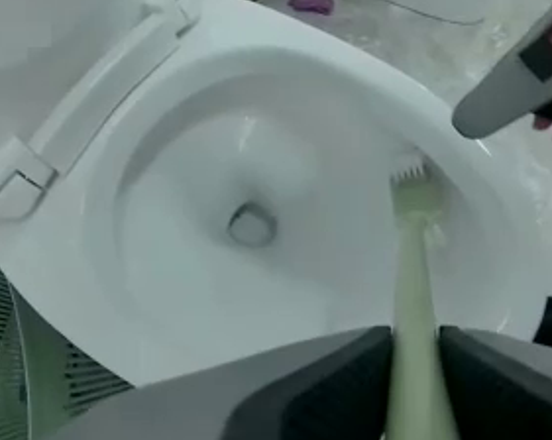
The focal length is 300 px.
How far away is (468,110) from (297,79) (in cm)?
23.0

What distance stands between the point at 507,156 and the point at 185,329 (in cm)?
77.6

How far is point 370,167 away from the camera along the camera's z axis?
1.116 feet

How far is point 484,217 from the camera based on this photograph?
0.215m

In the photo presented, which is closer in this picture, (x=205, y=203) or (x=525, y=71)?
(x=525, y=71)

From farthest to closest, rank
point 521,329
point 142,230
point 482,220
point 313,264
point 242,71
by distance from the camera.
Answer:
point 313,264
point 142,230
point 242,71
point 482,220
point 521,329

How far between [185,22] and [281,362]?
0.349m

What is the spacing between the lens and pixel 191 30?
321 millimetres

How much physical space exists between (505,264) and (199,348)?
0.880ft

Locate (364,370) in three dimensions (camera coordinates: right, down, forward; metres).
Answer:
(0.025, 0.050, 0.091)

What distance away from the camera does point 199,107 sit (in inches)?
14.39

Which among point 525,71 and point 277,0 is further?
point 277,0

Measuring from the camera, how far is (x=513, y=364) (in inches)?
2.39

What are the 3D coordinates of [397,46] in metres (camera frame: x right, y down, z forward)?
(0.329, -0.530, 0.753)

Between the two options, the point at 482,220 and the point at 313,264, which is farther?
the point at 313,264

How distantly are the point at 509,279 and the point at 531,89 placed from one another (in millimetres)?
162

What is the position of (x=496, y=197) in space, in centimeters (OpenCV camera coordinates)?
(18.2, -1.6, 20.3)

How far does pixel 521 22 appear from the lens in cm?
72.8

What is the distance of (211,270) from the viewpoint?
40.7 centimetres

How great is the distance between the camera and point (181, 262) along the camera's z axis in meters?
0.390

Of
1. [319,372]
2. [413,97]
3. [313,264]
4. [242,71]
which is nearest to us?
[319,372]

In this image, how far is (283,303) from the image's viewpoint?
37.5 cm

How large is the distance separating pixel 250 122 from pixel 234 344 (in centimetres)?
27.4
